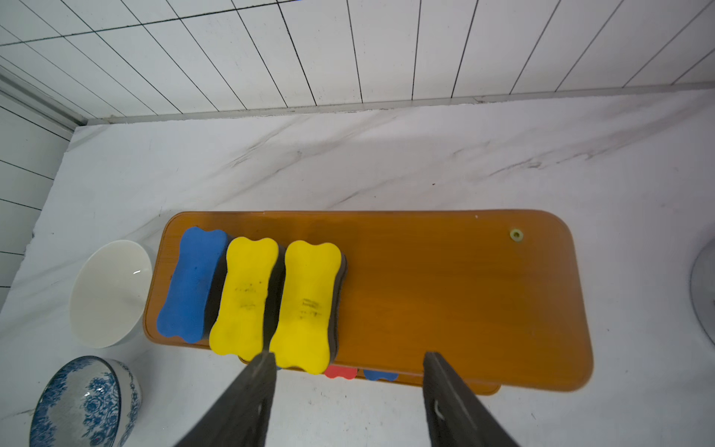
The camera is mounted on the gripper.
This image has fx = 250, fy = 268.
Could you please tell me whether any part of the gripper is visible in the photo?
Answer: Yes, two dark gripper fingers are visible at the bottom of the photo.
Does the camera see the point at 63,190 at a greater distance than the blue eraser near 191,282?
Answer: Yep.
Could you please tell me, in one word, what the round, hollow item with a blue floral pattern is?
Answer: Bowl
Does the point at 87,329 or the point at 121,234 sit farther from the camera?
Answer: The point at 121,234.
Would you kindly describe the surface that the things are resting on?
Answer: They are resting on a white surface with grey, marble-like veining.
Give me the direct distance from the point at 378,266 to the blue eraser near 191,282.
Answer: 130 millimetres.
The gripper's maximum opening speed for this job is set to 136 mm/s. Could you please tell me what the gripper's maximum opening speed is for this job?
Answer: The gripper's maximum opening speed for this job is 136 mm/s.
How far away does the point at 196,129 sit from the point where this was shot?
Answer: 441 millimetres.
